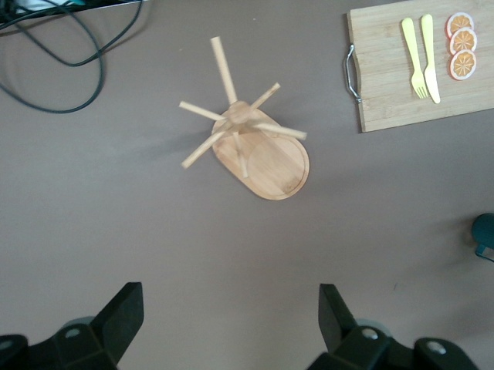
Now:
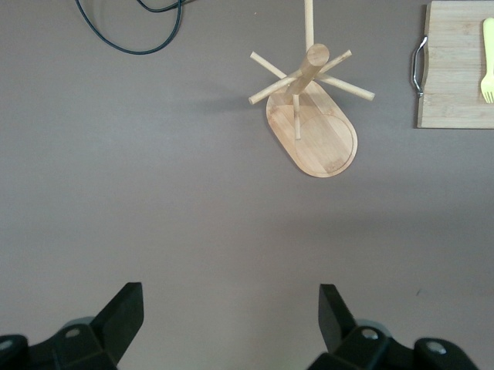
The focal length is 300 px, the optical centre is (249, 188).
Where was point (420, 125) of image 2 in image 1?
[364, 130]
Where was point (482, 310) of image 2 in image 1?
[454, 289]
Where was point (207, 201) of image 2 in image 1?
[172, 246]
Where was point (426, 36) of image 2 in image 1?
[352, 44]
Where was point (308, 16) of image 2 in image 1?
[223, 71]
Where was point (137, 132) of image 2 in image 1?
[84, 192]
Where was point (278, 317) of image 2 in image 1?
[267, 341]
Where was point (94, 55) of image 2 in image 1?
[20, 122]
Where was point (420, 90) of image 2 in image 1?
[357, 96]
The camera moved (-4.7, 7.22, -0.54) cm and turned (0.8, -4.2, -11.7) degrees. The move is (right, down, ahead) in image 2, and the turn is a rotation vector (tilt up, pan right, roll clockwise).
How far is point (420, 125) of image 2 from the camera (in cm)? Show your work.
Same point in image 1: (364, 130)
Lens distortion: small
Corrected for the turn = (364, 130) rotated by (-0.8, 4.2, 11.7) degrees = (399, 160)
Parallax in y = 160 − 125 = 35 px
Pixels from centre = 160 − 188 = -28 px
Depth = (focal length × move down − pixels from centre × move ahead) / parallax = (300 × 7.22 − (-28) × (-0.54)) / 35 = (2166 − 15.12) / 35 = 2150.88 / 35 = 61.5 cm
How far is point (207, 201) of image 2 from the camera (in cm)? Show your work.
Same point in image 1: (172, 246)
Lens distortion: small
Corrected for the turn = (172, 246) rotated by (-0.8, 4.2, 11.7) degrees = (184, 235)
Parallax in y = 235 − 201 = 34 px
Pixels from centre = 235 − 188 = 47 px
Depth = (focal length × move down − pixels from centre × move ahead) / parallax = (300 × 7.22 − 47 × (-0.54)) / 34 = (2166 − (-25.38)) / 34 = 2191.38 / 34 = 64.5 cm
